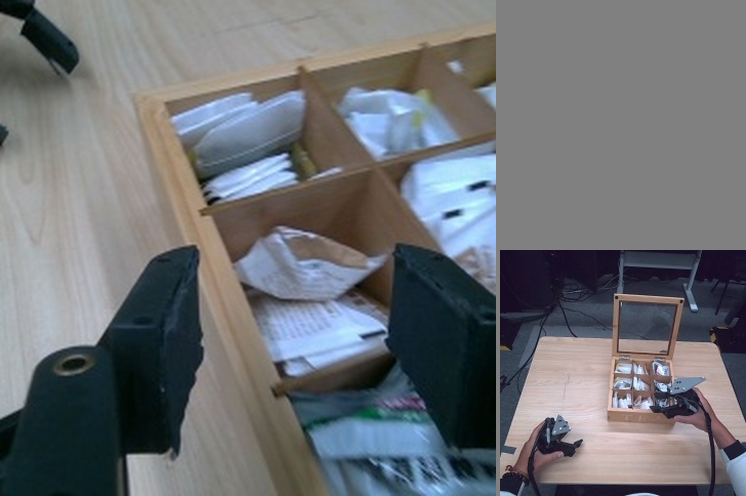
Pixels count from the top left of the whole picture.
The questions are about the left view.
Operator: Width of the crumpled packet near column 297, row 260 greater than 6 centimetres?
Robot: No.
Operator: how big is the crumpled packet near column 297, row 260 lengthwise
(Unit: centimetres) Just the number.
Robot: 4.7
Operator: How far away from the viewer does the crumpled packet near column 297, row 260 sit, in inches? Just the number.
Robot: 7.1
